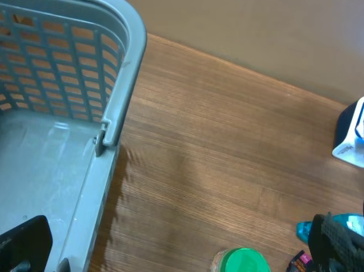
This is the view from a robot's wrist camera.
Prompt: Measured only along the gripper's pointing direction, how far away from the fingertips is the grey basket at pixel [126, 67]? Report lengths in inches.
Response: Something like 6.1 inches.

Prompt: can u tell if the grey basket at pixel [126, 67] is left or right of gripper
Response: For the grey basket at pixel [126, 67], it's left.

